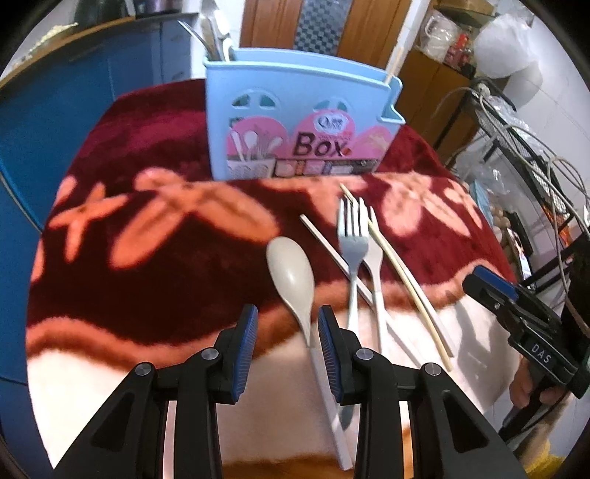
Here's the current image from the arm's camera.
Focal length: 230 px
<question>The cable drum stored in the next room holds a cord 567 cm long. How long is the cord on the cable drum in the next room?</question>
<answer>567 cm</answer>
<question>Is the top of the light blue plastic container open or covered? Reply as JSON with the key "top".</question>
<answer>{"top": "open"}</answer>
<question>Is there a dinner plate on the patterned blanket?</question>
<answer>No, there isn't</answer>
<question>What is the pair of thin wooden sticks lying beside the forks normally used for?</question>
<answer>Picking up food, as chopsticks</answer>
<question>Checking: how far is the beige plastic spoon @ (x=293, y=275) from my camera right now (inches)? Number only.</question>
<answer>5.7</answer>
